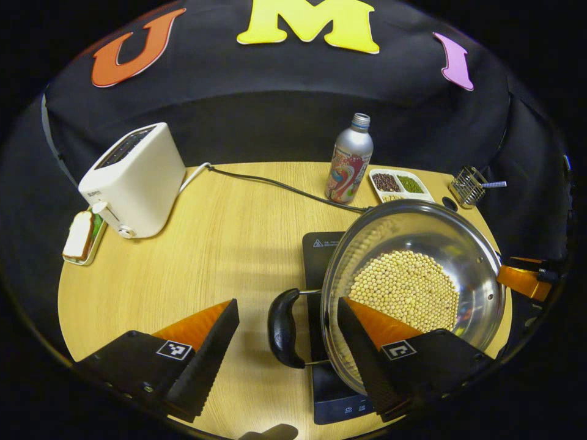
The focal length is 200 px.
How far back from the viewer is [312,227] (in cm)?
27.6

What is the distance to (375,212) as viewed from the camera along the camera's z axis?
0.637ft

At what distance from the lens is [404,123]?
1.433ft

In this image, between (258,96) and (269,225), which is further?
(258,96)

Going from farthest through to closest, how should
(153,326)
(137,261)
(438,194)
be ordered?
(438,194)
(137,261)
(153,326)

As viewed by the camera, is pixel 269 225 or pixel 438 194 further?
pixel 438 194

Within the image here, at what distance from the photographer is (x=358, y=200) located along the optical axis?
319mm

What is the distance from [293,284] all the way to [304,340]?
0.256 feet

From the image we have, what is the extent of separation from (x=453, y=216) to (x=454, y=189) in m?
0.272

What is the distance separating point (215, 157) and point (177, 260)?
0.349 meters

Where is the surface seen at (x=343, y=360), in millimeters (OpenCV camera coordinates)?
(37, 118, 106)

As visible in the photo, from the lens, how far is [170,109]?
361 millimetres

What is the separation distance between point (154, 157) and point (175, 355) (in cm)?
29.3

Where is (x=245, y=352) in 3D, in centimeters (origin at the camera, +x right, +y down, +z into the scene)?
(-5.2, 16.2, 16.1)

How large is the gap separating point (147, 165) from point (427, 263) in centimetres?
42.6

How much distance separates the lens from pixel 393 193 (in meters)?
0.327

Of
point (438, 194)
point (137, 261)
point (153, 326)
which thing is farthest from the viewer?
point (438, 194)

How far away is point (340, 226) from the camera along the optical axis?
0.280 m

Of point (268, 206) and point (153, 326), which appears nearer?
point (153, 326)

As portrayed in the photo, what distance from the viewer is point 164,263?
223 millimetres

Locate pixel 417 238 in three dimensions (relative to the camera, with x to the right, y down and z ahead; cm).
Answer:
(16.9, 2.8, 22.8)

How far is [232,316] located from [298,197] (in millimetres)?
236

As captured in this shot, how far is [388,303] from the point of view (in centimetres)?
19.2
